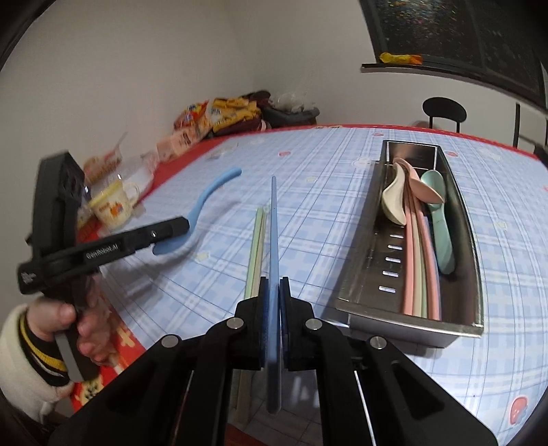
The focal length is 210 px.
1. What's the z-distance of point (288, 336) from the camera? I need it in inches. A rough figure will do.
3 inches
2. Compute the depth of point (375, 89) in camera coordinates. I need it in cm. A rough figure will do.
90 centimeters
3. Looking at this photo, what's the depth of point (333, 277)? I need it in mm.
172 millimeters
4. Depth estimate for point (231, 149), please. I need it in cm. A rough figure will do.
56 centimeters
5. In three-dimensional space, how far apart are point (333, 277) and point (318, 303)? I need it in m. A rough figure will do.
0.03 meters
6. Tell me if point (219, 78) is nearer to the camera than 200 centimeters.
Yes
